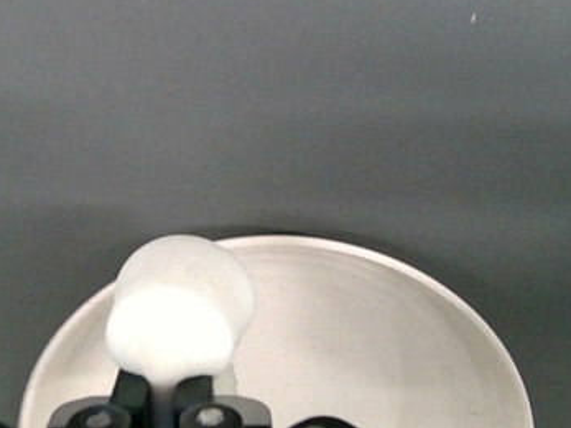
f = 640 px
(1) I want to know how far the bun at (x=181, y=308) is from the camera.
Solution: 13.8 centimeters
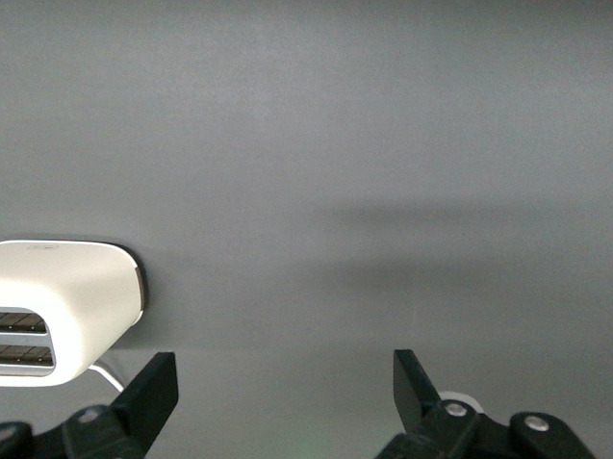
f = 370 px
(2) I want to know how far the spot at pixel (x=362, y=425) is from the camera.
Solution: 60.9 centimeters
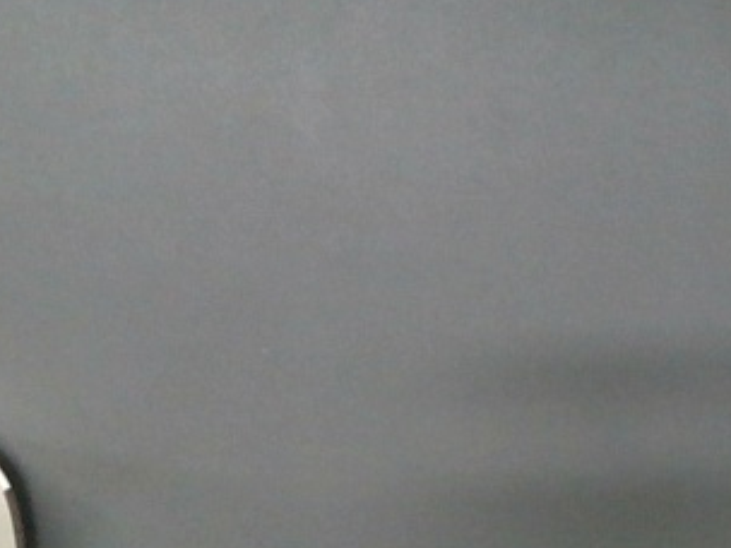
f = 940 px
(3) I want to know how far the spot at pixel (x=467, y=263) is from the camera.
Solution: 52.5 centimeters
